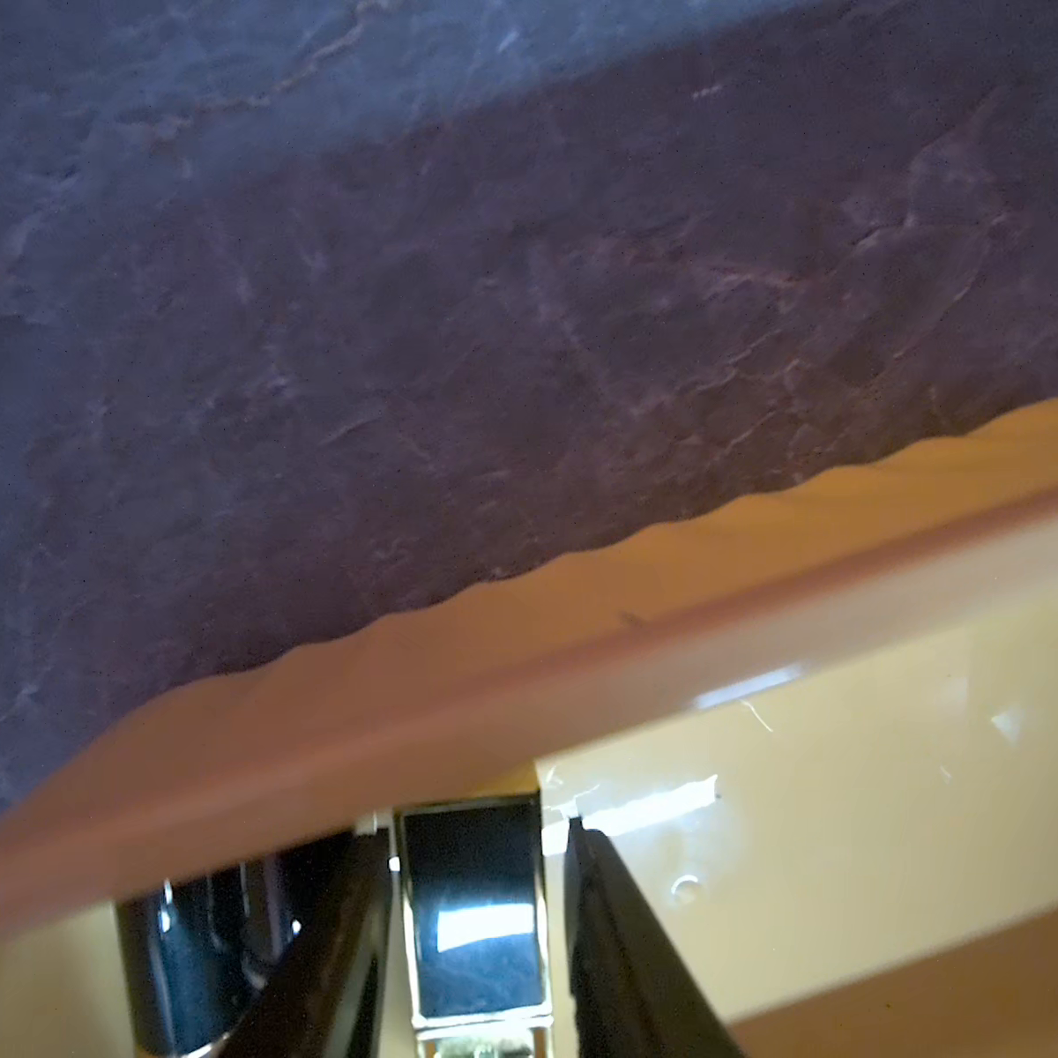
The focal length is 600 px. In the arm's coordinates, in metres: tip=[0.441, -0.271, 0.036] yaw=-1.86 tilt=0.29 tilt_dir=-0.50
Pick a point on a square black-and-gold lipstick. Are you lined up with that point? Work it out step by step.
Square black-and-gold lipstick: at (473, 908)
Spot straight below the gripper: (478, 861)
Offset right in the image ~ -0.001 m
Offset up in the image ~ -0.003 m
Image right, in the arm's axes = (cos(yaw), sin(yaw)) = (cos(-1.86), sin(-1.86)) = (-0.285, -0.958)
Image up, in the arm's axes = (-sin(yaw), cos(yaw)) = (0.958, -0.285)
Move = offset right * image right + offset up * image up = -0.001 * (-0.285, -0.958) + (-0.003) * (0.958, -0.285) = (-0.003, 0.002) m
New position = tip + move = (0.441, -0.271) + (-0.003, 0.002) = (0.438, -0.269) m
Length of the move = sqrt((-0.003)**2 + 0.002**2) = 0.004 m
Lined up (within 0.02 m)? 0.004 < 0.02, so yes
